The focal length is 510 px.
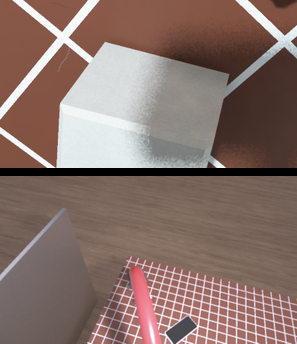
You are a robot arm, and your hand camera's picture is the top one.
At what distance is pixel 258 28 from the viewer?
13.6cm

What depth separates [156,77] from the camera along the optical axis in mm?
136

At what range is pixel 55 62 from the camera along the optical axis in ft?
0.516

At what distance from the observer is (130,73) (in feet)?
0.444

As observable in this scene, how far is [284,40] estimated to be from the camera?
5.35 inches

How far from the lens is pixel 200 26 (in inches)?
5.51
